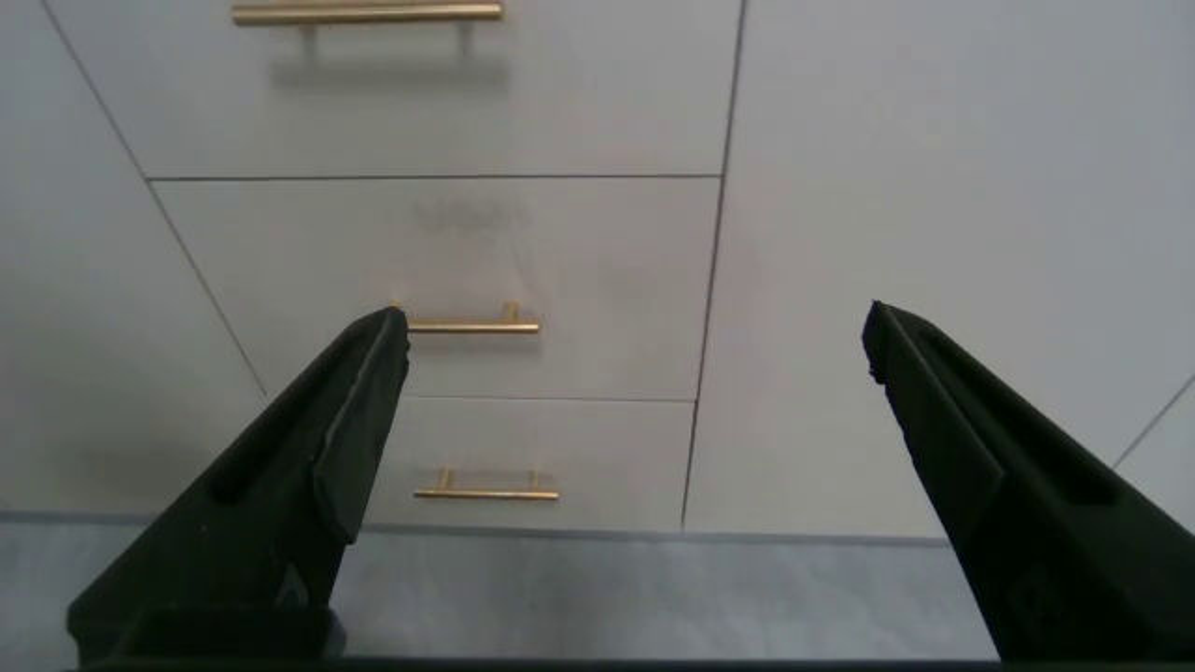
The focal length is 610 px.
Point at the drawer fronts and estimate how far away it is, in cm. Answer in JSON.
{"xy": [467, 280], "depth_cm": 49.0}
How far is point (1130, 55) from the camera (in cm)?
35.9
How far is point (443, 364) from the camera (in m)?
0.56
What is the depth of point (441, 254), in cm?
47.2
